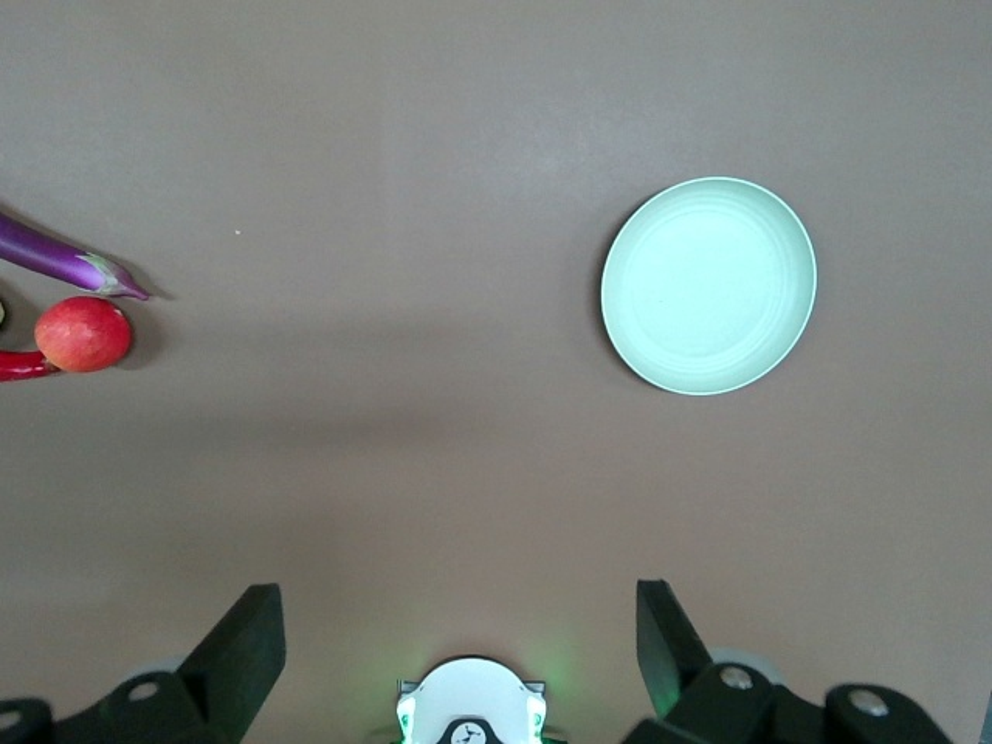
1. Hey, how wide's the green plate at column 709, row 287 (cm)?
22.4 centimeters
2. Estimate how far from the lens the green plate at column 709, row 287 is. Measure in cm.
63.6 centimeters
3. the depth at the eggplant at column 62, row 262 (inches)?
23.2 inches
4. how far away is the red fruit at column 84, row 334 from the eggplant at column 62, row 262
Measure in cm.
7.6 centimeters
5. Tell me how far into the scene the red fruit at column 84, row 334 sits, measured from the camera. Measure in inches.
22.9 inches
